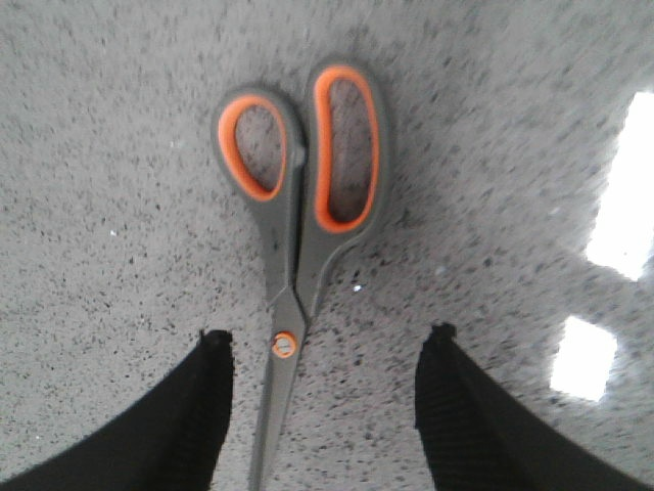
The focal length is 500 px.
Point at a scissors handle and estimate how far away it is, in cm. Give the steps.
Pixel: (328, 235)
Endpoints: (308, 187), (388, 192)
Size in pixels = sqrt((388 - 308)**2 + (192 - 187)**2) = 80 px
Physical size ~ 3.3 cm
Distance from the camera = focal length * physical size / size in pixels = 500 * 3.3 / 80 = 20.6 cm
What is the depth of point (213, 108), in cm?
22.4
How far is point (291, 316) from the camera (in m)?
0.212
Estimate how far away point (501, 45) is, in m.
0.182
